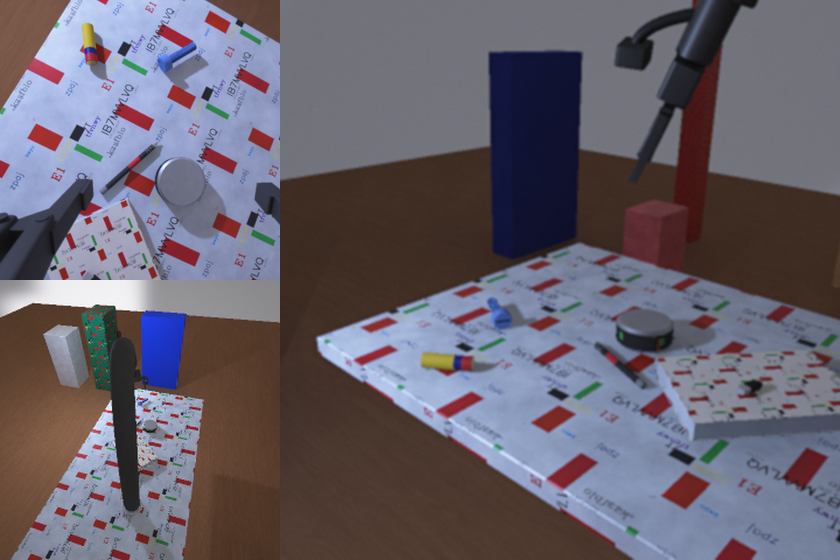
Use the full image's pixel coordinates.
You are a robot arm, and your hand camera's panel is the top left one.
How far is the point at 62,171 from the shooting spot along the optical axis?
383 millimetres

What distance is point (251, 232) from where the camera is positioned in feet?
1.309

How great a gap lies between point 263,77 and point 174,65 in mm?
191

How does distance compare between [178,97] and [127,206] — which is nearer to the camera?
[127,206]

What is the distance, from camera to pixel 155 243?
38.2 cm

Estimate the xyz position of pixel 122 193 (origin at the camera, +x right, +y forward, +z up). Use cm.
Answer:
(-3.1, 38.7, -9.5)

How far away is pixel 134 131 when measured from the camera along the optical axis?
1.319 ft

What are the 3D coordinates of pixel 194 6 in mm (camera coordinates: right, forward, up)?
(113, 444, 275)

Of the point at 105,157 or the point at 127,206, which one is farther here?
the point at 105,157

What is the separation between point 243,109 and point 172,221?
0.853 ft

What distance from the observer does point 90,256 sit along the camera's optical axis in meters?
0.346

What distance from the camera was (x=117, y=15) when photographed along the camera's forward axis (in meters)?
0.425

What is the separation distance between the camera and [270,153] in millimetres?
421

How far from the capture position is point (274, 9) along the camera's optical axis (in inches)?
52.91

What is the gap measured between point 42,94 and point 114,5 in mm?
222

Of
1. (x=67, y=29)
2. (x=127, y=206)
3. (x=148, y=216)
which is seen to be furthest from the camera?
(x=67, y=29)

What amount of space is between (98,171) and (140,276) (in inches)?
7.22
